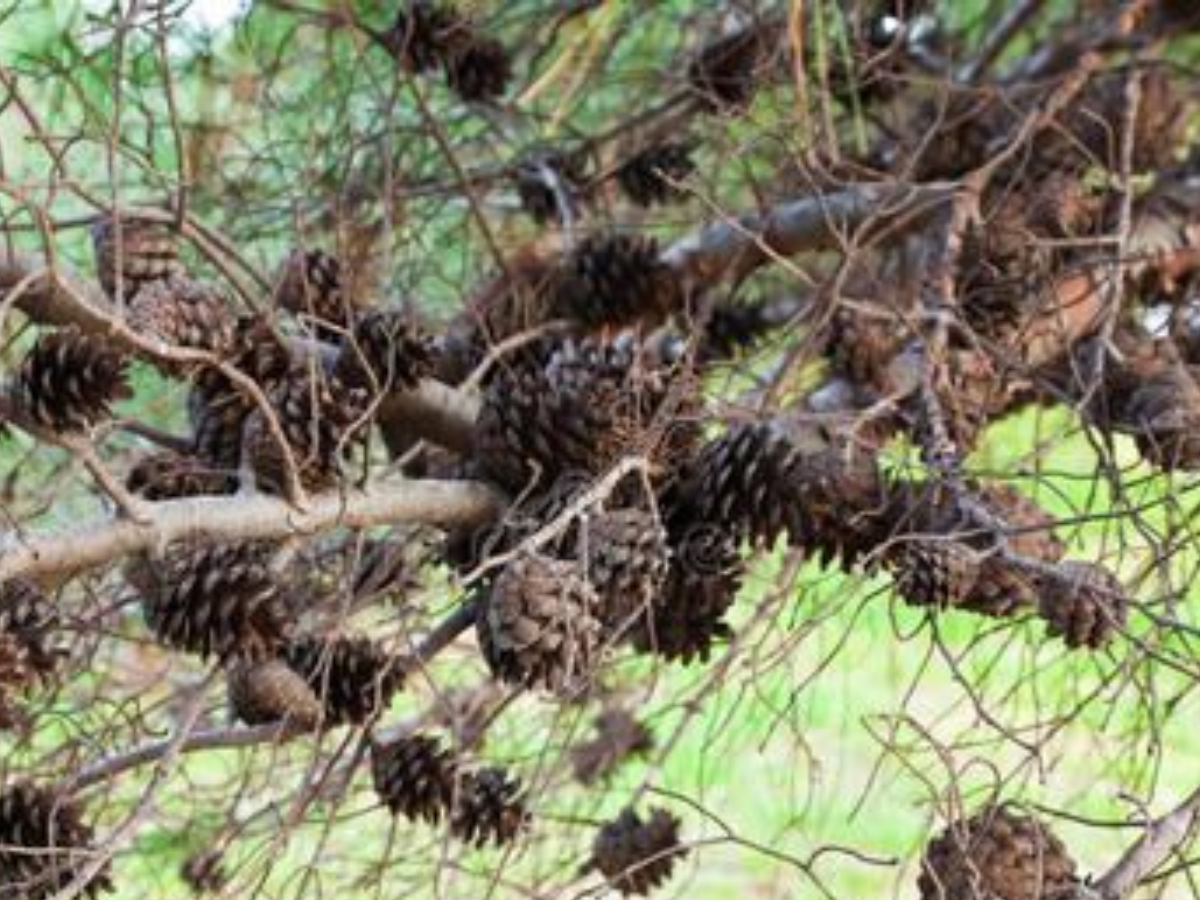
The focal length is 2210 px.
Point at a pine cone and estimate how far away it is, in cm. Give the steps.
Location: (586, 414)
Edges: (477, 432), (694, 393)
Apparent size = sqrt((694 - 477)**2 + (432 - 393)**2) = 220 px
True size ~ 7.7 cm
Depth = focal length * true size / apparent size = 2210 * 7.7 / 220 = 77.3 cm
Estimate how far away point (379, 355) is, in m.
0.80
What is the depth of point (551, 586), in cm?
69.8
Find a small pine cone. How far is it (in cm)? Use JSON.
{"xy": [991, 873], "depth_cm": 71.5}
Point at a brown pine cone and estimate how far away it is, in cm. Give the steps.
Location: (215, 597)
Edges: (127, 576), (288, 618)
Apparent size = sqrt((288 - 127)**2 + (618 - 576)**2) = 166 px
True size ~ 5.4 cm
Depth = focal length * true size / apparent size = 2210 * 5.4 / 166 = 71.9 cm
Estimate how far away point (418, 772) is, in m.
0.78
